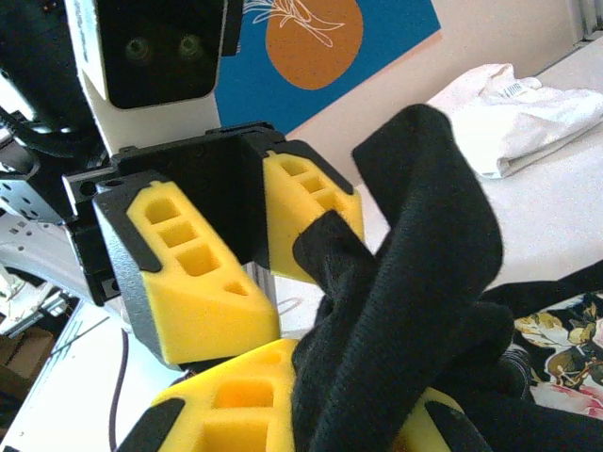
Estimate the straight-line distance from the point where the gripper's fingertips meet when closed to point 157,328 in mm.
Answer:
43

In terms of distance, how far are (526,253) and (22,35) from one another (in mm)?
425

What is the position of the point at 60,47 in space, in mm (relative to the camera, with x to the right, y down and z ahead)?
(-110, -82, 169)

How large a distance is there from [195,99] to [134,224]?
6.7 cm

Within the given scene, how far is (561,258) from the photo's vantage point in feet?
1.145

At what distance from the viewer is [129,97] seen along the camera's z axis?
134 mm

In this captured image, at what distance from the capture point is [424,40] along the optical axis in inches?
24.49

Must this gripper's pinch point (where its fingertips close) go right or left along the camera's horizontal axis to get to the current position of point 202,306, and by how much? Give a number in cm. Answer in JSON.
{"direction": "left", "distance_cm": 2.7}

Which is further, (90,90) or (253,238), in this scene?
(253,238)

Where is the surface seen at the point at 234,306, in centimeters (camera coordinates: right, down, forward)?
(-1.7, 2.1, 9.9)

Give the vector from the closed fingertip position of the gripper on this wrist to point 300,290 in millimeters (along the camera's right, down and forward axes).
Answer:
(-1, 59, 441)

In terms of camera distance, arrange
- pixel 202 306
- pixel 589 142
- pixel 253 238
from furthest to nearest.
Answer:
pixel 589 142 → pixel 253 238 → pixel 202 306

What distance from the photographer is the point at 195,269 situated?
109 mm

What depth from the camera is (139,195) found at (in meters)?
0.120

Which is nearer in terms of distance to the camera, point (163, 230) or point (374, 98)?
point (163, 230)

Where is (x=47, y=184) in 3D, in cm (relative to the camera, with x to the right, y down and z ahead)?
(-15.2, -2.5, 22.2)

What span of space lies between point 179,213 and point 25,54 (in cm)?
11.9

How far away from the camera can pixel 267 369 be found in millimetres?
74

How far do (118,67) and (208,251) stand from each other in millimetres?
72

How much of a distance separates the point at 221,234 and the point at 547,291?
28.6 cm

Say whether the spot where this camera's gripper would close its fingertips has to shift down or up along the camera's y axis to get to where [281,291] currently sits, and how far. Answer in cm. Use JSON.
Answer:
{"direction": "down", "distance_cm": 6.5}

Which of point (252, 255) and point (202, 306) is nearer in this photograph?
point (202, 306)

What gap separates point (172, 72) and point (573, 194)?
42.6 cm

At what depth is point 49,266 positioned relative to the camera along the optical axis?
0.395 meters

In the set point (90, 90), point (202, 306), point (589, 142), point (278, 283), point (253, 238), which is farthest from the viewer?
point (278, 283)

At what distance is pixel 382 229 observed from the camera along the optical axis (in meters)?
0.531

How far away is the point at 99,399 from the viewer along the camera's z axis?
24.60 inches
